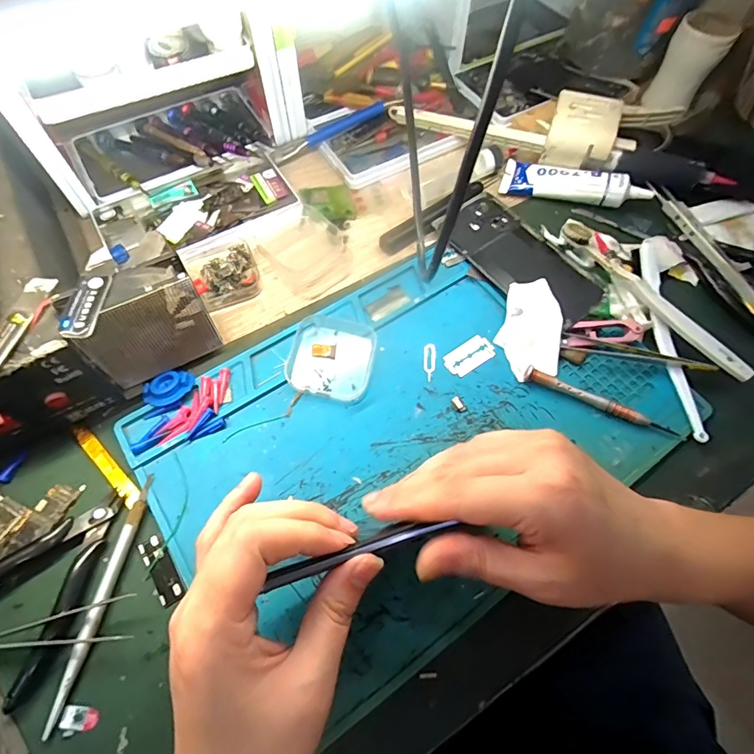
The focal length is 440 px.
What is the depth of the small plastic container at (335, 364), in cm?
34.4
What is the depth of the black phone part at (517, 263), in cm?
39.0
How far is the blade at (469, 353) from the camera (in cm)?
35.3
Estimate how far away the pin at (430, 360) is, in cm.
35.1
